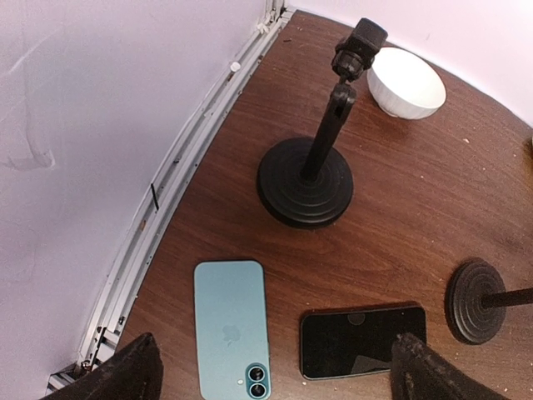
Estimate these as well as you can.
How far does the arm still need to advance before the fingertips are even with the phone seen at 230,307? Tell me briefly. -> 5 inches in the pointing direction.
Side offset from my fingertips to the phone seen at 230,307? Tell me briefly. -> 2 inches to the left or so.
